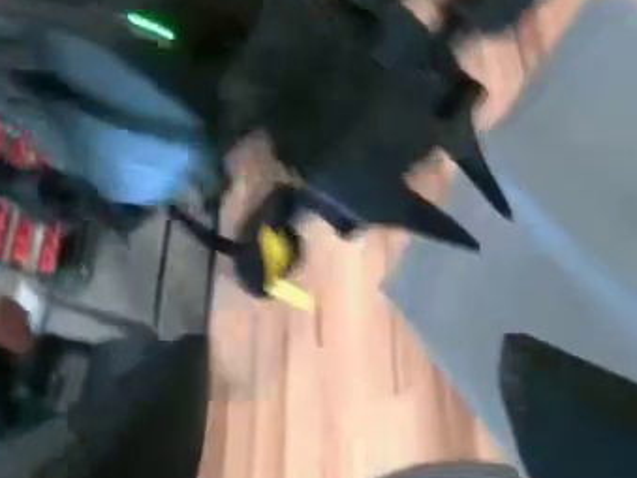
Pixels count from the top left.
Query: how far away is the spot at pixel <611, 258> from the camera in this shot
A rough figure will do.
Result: Looking through the camera, the spot at pixel <611, 258> is about 32 cm away.
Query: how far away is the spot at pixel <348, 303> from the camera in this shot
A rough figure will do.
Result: Looking through the camera, the spot at pixel <348, 303> is about 48 cm away.
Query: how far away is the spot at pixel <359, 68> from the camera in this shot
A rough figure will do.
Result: Looking through the camera, the spot at pixel <359, 68> is about 23 cm away.
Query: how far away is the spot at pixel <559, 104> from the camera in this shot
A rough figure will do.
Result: Looking through the camera, the spot at pixel <559, 104> is about 38 cm away.
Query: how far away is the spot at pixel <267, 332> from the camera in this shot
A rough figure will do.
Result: Looking through the camera, the spot at pixel <267, 332> is about 56 cm away.
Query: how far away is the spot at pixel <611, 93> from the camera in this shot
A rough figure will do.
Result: Looking through the camera, the spot at pixel <611, 93> is about 36 cm away.
